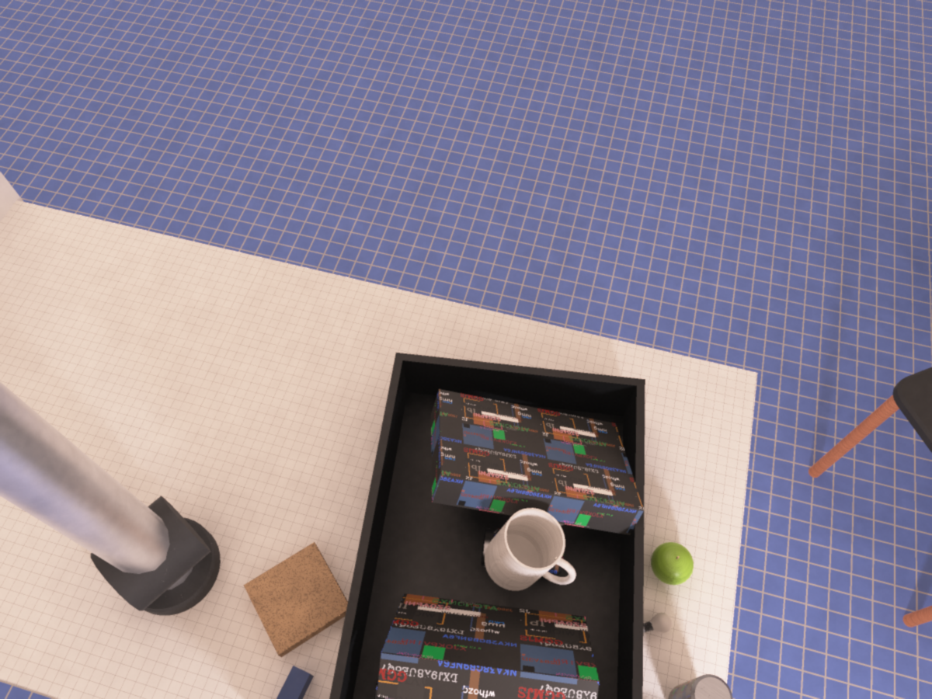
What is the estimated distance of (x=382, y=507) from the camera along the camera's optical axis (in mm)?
1165

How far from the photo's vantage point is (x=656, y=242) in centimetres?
224.0

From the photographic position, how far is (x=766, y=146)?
242.7cm

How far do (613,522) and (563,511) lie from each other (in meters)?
0.08

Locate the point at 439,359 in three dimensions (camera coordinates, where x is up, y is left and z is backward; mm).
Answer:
(-17, 43, -1212)

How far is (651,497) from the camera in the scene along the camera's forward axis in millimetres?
1225

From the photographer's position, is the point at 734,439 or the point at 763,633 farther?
the point at 763,633

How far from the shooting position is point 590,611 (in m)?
1.14

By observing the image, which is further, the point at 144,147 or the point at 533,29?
the point at 533,29

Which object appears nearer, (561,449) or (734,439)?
(561,449)

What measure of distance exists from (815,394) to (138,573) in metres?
1.69

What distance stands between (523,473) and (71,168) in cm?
201.5

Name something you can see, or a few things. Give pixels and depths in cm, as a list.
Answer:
- bulb (659,624): 110.5 cm

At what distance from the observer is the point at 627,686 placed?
3.308 feet

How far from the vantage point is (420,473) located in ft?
4.07

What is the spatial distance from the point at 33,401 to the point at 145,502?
0.29 m

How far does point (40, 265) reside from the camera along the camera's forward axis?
4.759 feet

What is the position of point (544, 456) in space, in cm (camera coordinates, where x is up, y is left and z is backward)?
(-15.6, -11.4, -110.5)
